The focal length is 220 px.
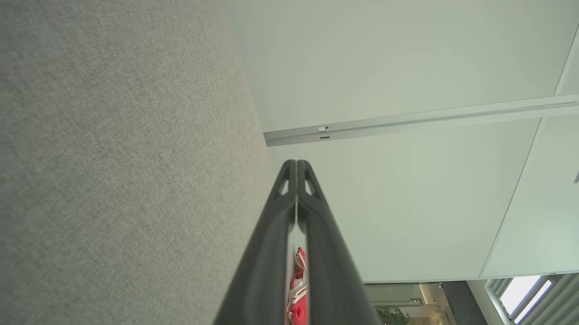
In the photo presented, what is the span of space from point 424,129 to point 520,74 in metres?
0.302

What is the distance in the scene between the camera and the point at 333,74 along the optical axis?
2.303 ft

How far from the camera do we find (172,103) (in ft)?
0.676

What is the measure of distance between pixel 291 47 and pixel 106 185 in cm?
65.0

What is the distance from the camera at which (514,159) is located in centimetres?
74.5

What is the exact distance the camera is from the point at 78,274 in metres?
0.124

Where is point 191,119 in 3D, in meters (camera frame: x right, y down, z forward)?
(-0.105, -0.036, 0.231)

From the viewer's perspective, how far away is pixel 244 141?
361 millimetres

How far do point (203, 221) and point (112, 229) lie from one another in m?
0.097

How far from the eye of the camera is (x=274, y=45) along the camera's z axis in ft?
2.226

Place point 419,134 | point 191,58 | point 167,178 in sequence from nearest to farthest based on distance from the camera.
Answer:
point 167,178, point 191,58, point 419,134

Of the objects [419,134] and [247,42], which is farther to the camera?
[419,134]

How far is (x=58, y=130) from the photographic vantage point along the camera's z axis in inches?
4.67

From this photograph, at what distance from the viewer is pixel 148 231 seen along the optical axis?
0.170 m

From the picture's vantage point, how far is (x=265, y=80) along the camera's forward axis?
0.739 m

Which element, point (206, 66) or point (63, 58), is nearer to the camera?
point (63, 58)

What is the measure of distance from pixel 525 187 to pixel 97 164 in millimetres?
1222

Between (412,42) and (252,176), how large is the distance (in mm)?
592

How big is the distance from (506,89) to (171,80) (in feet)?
2.951

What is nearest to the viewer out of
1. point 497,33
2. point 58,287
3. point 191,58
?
point 58,287

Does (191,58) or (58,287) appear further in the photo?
(191,58)

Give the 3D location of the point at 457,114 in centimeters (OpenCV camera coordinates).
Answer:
(53.8, -12.5, 69.6)

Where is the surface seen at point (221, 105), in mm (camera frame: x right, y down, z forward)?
(-93, -65, 297)
